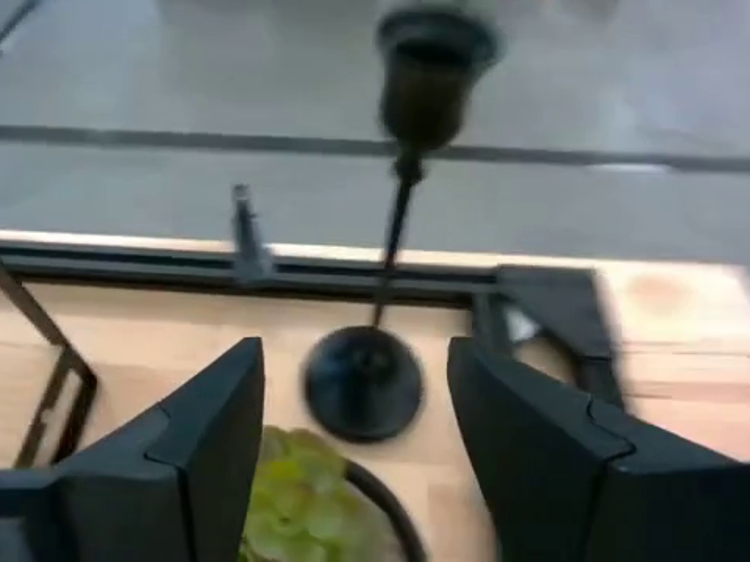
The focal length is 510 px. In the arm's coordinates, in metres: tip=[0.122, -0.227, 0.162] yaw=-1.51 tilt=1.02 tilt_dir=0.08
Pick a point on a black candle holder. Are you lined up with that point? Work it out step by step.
Black candle holder: pixel (367, 375)
Spot straight below the gripper: (357, 495)
Error right in the picture ≈ 0.010 m
Error up in the picture ≈ 0.076 m
Picture right, in the arm's axes = (cos(yaw), sin(yaw)) = (cos(-1.51), sin(-1.51)) = (0.061, -0.998)
Picture up, in the arm's axes = (-sin(yaw), cos(yaw)) = (0.998, 0.061)
Move = error right × picture right + error up × picture up = 0.010 × (0.061, -0.998) + 0.076 × (0.998, 0.061) = (0.076, -0.005) m
New position = tip + move = (0.122, -0.227) + (0.076, -0.005) = (0.198, -0.232) m
Length of the move = √(0.076² + (-0.005)²) = 0.076 m
Lined up (within 0.02 m)? 0.076 ≥ 0.02, so no
